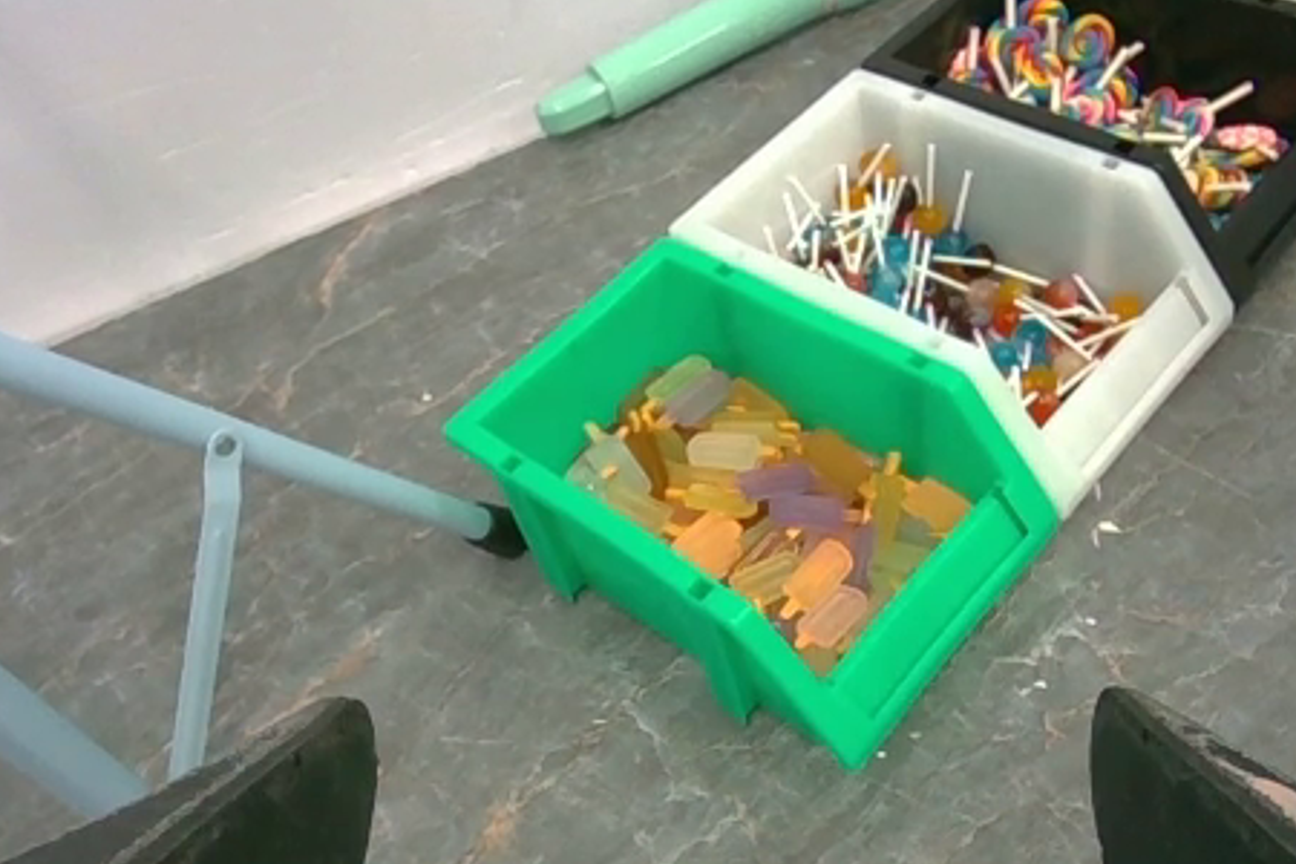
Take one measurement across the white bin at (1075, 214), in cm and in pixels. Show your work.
Physical span ~ 18.5 cm
Edge pixels: (795, 119), (1170, 387)
Apparent span = sqrt((1170 - 795)**2 + (387 - 119)**2) = 461 px
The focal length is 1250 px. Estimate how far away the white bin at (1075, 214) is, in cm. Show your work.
Depth = focal length * physical span / apparent span = 1250 * 18.5 / 461 = 50.2 cm
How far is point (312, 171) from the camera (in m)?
0.653
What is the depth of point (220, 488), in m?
0.363
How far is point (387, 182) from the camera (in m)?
0.659
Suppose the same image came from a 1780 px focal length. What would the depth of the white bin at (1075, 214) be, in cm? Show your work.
Depth = focal length * physical span / apparent span = 1780 * 18.5 / 461 = 71.4 cm
